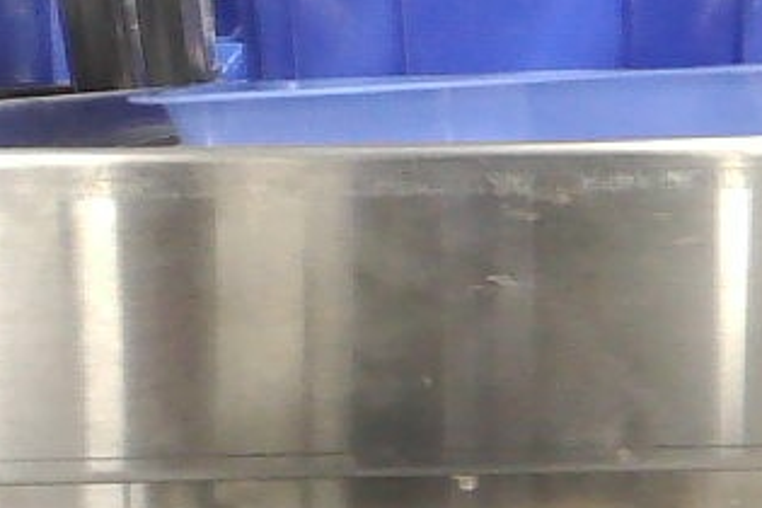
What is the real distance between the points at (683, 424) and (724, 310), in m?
0.025
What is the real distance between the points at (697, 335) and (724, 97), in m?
0.258
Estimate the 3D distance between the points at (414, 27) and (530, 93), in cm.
27.4
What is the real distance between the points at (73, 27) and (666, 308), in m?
0.919
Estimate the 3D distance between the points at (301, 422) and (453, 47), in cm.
52.1
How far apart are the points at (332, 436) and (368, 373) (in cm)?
1.6
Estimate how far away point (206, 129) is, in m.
0.475
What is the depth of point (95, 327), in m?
0.242
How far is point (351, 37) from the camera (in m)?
0.719
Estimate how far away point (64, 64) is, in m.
1.015
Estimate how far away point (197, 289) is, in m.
0.240
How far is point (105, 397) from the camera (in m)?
0.247
